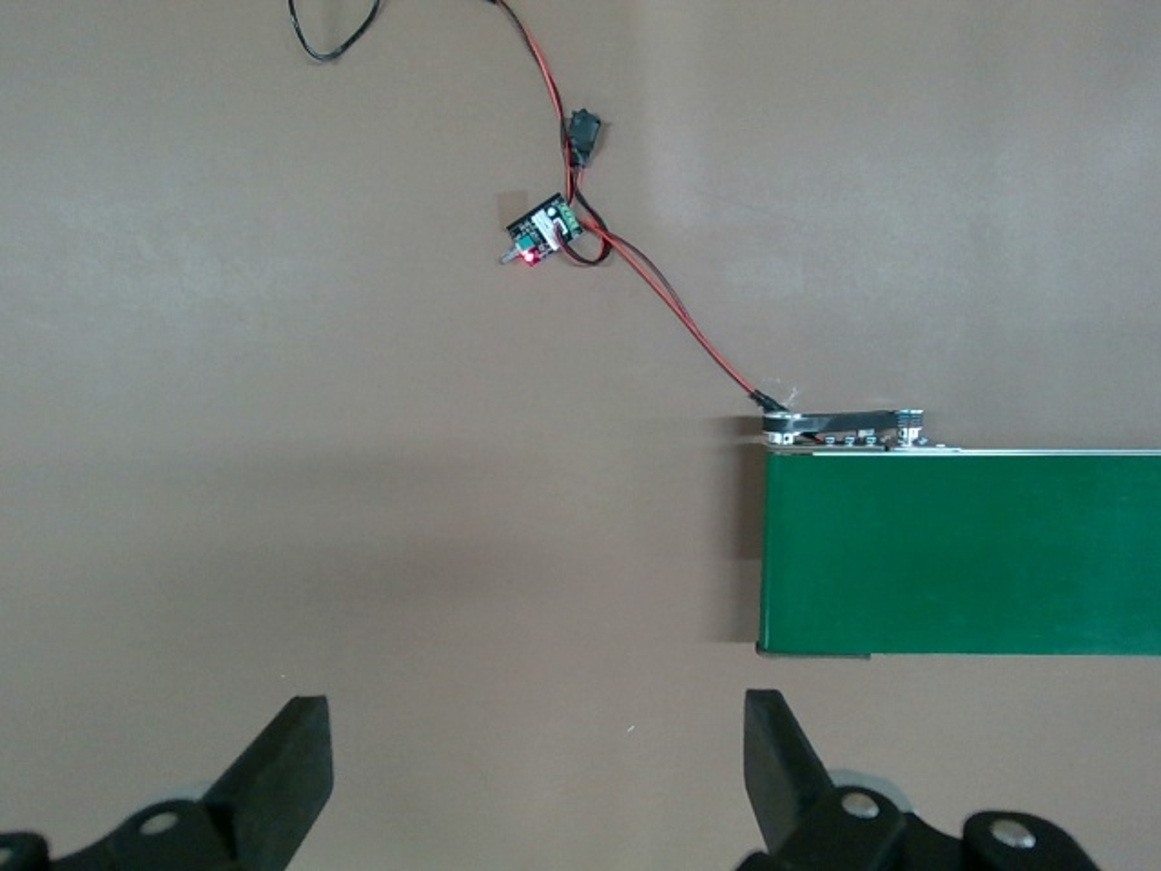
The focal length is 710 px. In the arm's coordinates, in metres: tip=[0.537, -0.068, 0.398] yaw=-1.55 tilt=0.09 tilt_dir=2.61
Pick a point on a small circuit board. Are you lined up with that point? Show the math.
Small circuit board: at (537, 234)
Going straight down, the gripper lands at: (596, 439)
Gap right in the picture ≈ -0.043 m
Gap up in the picture ≈ 0.159 m
Picture right, in the arm's axes = (cos(yaw), sin(yaw)) = (cos(-1.55), sin(-1.55)) = (0.021, -1.000)
Picture up, in the arm's axes = (-sin(yaw), cos(yaw)) = (1.000, 0.021)
Move = gap right · picture right + gap up · picture up = -0.043 · (0.021, -1.000) + 0.159 · (1.000, 0.021) = (0.158, 0.046) m
Target = tip + move = (0.537, -0.068) + (0.158, 0.046) = (0.695, -0.022) m
Length of the move = √(0.158² + 0.046²) = 0.165 m
Lined up (within 0.02 m)? 0.165 ≥ 0.02, so no
